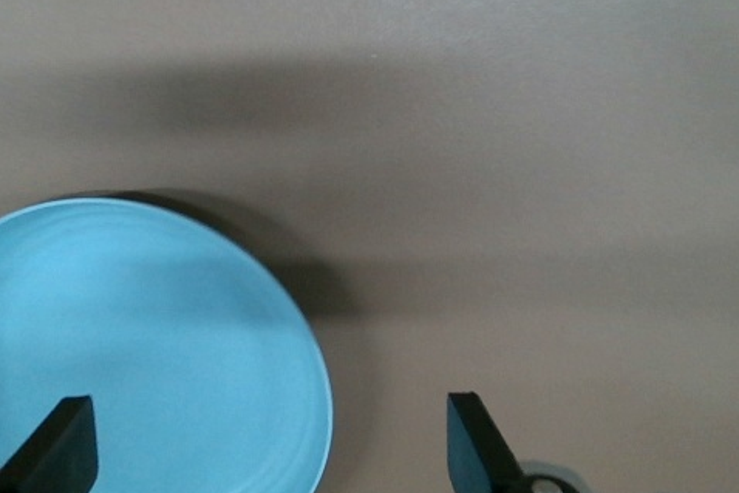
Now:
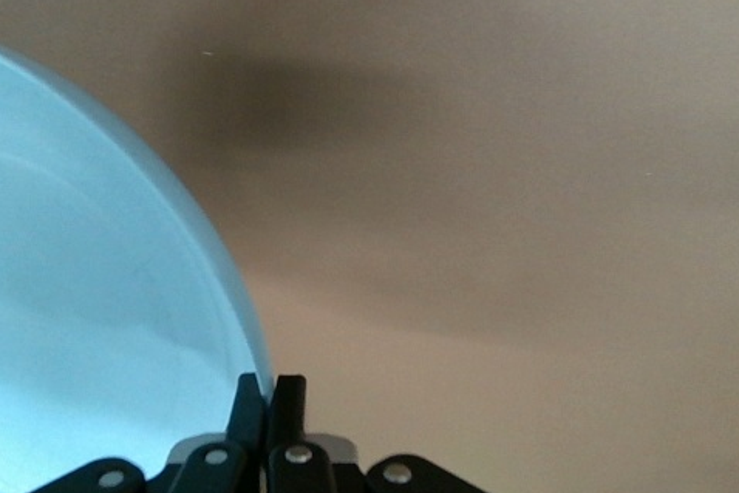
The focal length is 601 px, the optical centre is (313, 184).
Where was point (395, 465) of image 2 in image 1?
on the gripper
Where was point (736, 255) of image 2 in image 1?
[414, 352]
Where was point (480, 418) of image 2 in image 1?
out of view
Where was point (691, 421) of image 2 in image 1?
out of view
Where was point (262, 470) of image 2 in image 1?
on the gripper
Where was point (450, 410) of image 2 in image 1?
out of view
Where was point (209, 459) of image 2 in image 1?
on the gripper
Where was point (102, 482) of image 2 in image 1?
on the gripper
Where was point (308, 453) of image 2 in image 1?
on the gripper
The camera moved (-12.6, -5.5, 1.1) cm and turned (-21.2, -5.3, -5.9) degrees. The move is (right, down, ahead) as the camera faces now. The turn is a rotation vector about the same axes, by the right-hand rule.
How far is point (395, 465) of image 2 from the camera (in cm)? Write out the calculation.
Same point in image 1: it moves with the camera, so can't triangulate
Depth ≈ 10.9 cm
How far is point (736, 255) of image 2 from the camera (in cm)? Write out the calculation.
Same point in image 1: (414, 352)
Lens distortion: small
Corrected for the turn = (414, 352) rotated by (21.2, 5.3, 5.9) degrees = (462, 139)
Shift in x = 462 - 736 = -274 px
Pixels from centre = 462 - 313 = 149 px
Depth = (focal length * move right - pixels from centre * move ahead) / shift = (601 * (-12.6) - 149 * 1.1) / (-274) = (-7572.6 - 163.9) / (-274) = -7736.5 / (-274) = 28.2 cm
